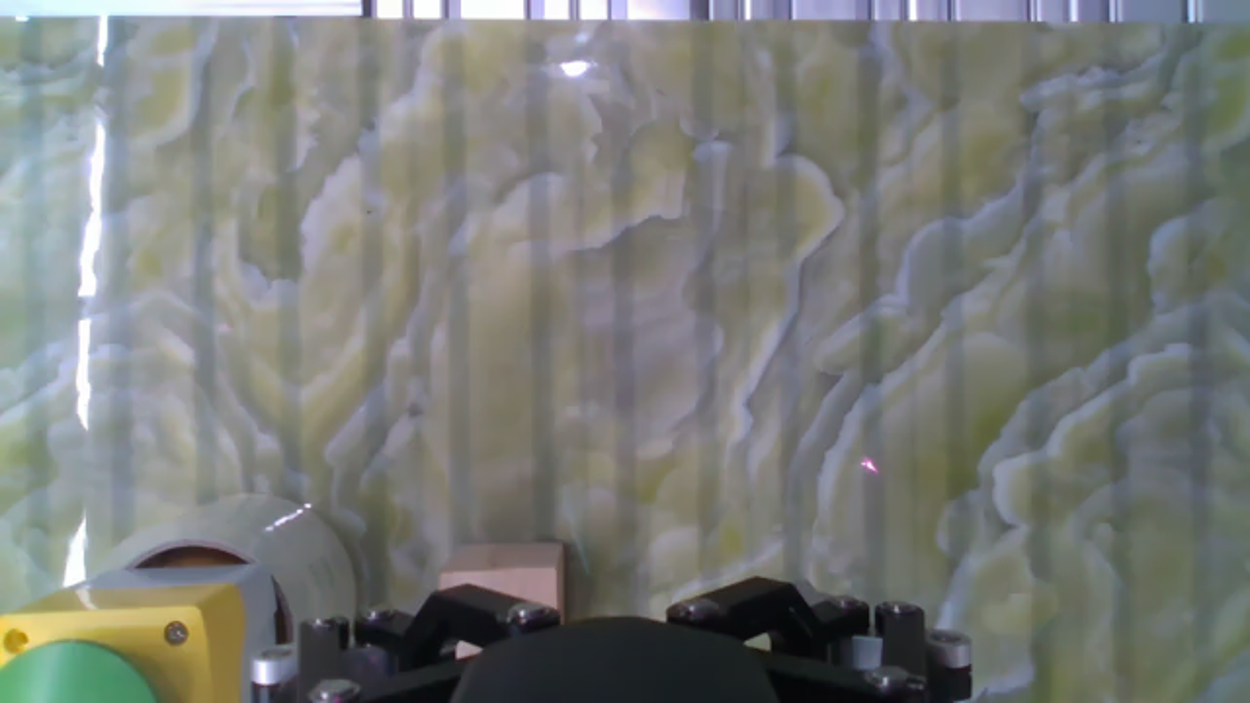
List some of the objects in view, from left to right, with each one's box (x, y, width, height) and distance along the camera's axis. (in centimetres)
1. white tape roll: [107, 494, 252, 139]; 39.0 cm
2. wooden block: [439, 543, 125, 115]; 37.8 cm

